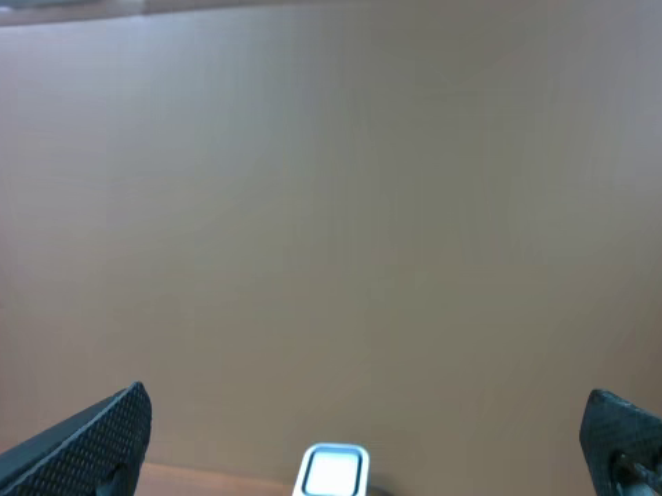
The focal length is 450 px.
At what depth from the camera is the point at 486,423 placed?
0.596m

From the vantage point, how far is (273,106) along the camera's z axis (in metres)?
0.667

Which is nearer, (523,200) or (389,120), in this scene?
(523,200)

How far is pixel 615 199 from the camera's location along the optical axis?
53.5 centimetres

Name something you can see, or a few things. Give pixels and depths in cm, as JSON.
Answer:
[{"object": "white scanner", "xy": [331, 473], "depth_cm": 58.2}]

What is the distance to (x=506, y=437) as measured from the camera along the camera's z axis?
588mm

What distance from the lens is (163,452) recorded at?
0.759m

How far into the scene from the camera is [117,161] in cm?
75.4

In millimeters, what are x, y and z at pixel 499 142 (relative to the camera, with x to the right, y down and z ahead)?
(224, -140, 574)

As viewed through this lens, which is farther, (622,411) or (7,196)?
(7,196)

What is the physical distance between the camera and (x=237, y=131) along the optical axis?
2.255 ft

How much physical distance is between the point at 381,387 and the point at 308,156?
35.2 centimetres

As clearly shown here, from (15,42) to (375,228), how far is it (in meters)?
0.697

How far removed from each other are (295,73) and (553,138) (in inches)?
14.50

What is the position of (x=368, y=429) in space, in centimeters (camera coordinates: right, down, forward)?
(5.7, 26.4, 65.0)

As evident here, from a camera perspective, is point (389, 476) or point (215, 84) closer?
point (389, 476)

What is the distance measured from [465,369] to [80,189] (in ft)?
2.238

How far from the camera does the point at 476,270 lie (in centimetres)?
59.4
